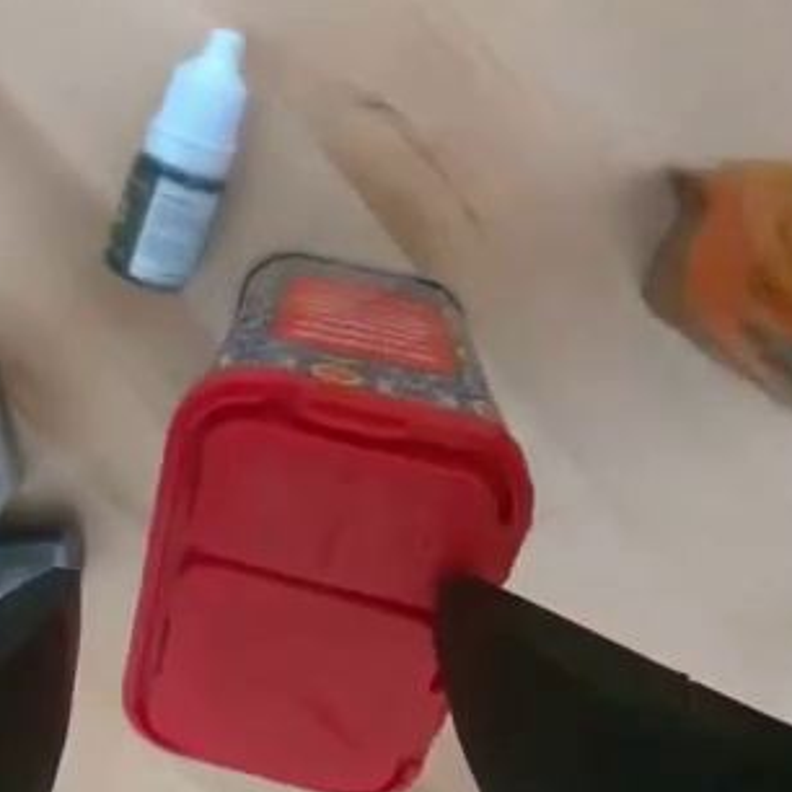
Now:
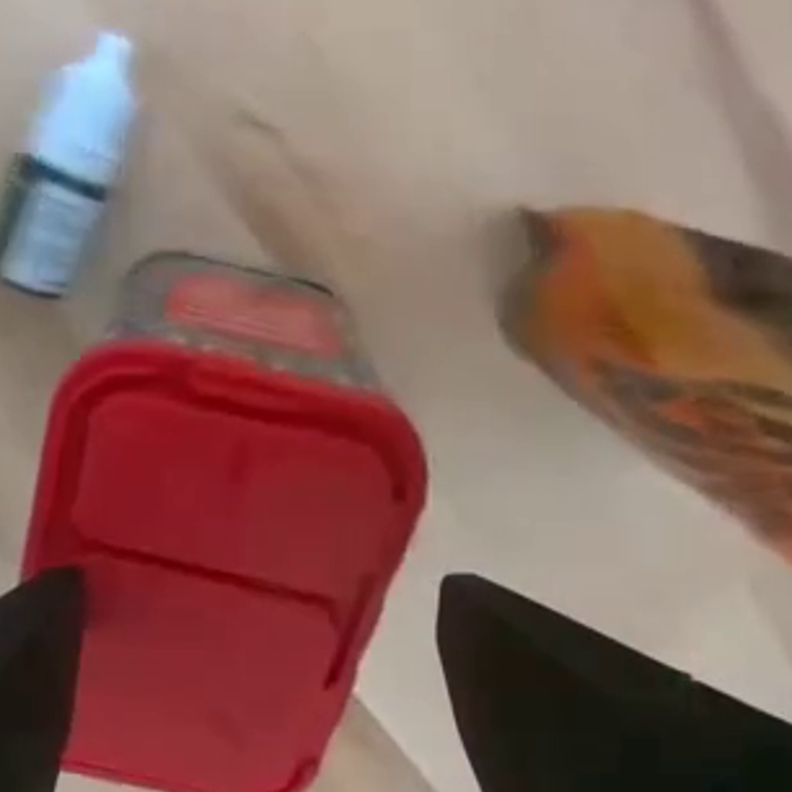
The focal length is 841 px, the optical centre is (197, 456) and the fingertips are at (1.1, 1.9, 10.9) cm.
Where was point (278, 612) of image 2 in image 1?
[382, 623]
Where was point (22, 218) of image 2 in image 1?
[142, 217]
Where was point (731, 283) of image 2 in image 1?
out of view
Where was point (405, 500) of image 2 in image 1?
[511, 520]
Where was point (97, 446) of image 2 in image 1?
[211, 469]
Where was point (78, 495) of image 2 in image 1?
[194, 513]
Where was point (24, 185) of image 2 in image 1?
[142, 185]
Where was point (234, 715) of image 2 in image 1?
[340, 716]
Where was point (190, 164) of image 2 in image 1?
[306, 149]
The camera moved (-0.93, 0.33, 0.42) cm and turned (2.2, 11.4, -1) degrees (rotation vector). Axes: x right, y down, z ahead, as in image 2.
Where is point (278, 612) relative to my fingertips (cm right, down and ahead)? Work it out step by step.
Same point in image 1: (382, 623)
Lens distortion: small
Without the rotation = (382, 623) rotated by (-2.2, -11.4, 1) degrees = (209, 654)
Disparity in x = 209 - 278 = -69 px
Pixels from centre = 209 - 197 = 12 px
Depth = (focal length * move right - pixels from centre * move ahead) / disparity = (841 * (-0.93) - 12 * 0.42) / (-69) = (-782.13 - 5.04) / (-69) = -787.17 / (-69) = 11.4 cm
Right of the camera = (x - centre x) * depth / focal length = (278 - 197) * 11.4 / 841 = 1.1 cm
Down from the camera = (y - centre y) * depth / focal length = (612 - 456) * 11.4 / 841 = 2.1 cm
Offset = (right, down, depth) - fingertips = (1.1, 2.1, 11.4) - (1.1, 1.9, 10.9) = (0.0, 0.2, 0.5) cm
If I closed now, would that point be between the fingertips? yes
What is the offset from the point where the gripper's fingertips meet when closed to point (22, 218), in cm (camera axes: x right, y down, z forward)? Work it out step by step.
Same point in image 1: (142, 217)
Lens distortion: small
Without the rotation = (142, 217) rotated by (-2.2, -11.4, 1) degrees = (-25, 242)
Disparity in x = -25 - 22 = -47 px
Pixels from centre = -25 - 197 = -222 px
Depth = (focal length * move right - pixels from centre * move ahead) / disparity = (841 * (-0.93) - (-222) * 0.42) / (-47) = (-782.13 - (-93.24)) / (-47) = -688.89 / (-47) = 14.7 cm
Right of the camera = (x - centre x) * depth / focal length = (22 - 197) * 14.7 / 841 = -3.1 cm
Down from the camera = (y - centre y) * depth / focal length = (218 - 456) * 14.7 / 841 = -4.2 cm
Offset = (right, down, depth) - fingertips = (-3.1, -4.2, 14.7) - (1.1, 1.9, 10.9) = (-4.2, -6.1, 3.8) cm
If I closed now, would that point be between the fingertips? no
